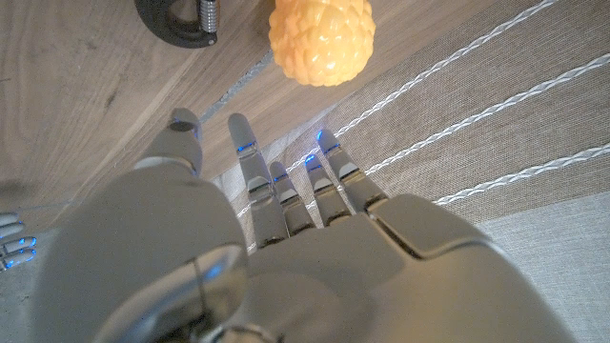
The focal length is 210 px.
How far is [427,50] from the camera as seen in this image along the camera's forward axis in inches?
15.43

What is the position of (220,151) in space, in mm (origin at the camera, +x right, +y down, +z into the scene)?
(-185, -54, 496)

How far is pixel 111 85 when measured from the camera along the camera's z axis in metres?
0.212

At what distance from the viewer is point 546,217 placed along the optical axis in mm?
328

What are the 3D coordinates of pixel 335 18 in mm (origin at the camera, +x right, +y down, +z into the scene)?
(26, -104, 153)

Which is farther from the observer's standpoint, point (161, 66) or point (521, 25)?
point (521, 25)

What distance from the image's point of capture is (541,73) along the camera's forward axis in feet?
1.040

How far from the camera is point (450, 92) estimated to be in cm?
37.7

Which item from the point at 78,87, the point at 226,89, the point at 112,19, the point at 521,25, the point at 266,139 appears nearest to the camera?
the point at 112,19

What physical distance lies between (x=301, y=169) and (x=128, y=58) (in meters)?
0.406

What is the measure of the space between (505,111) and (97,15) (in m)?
0.509

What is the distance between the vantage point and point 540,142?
1.062 feet

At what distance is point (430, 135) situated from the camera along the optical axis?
399 millimetres

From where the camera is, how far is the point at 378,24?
0.935 ft

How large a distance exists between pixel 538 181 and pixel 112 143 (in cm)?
63.6

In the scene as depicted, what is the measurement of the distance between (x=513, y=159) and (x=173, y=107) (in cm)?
51.3

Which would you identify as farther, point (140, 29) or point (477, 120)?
point (477, 120)
